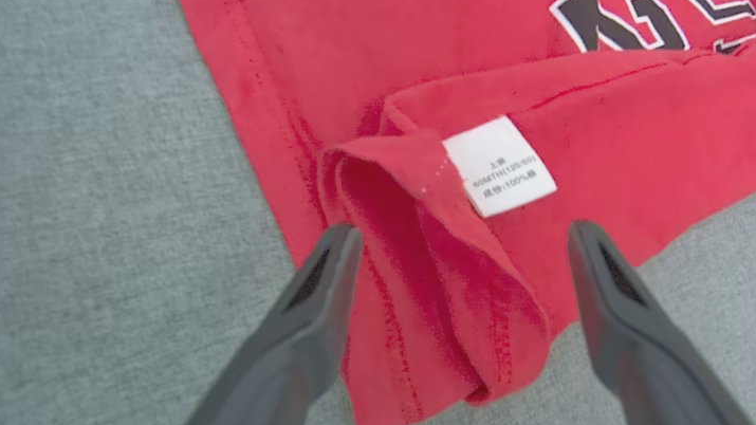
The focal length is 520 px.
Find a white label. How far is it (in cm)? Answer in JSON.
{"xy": [501, 169], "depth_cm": 15.6}
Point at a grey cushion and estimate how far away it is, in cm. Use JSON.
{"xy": [32, 259], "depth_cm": 11.8}
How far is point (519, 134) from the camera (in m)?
0.162
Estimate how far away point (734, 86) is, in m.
0.225
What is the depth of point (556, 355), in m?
0.177
